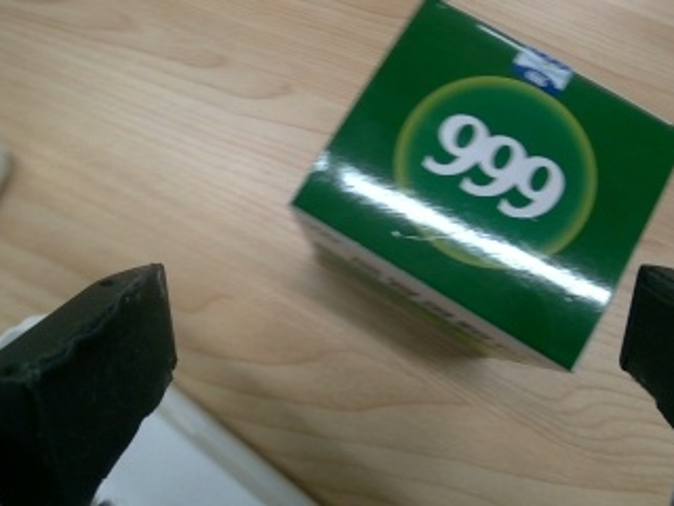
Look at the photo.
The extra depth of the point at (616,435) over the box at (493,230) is 6.1 cm.
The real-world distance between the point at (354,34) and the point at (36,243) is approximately 17.0 cm.
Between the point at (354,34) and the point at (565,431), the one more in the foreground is the point at (565,431).
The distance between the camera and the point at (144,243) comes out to 20.2 cm.
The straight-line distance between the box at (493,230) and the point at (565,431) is 11.3 cm.
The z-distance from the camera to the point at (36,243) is 20.4 cm.
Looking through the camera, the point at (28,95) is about 21.5 cm away.
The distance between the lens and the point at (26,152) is 21.0 cm.
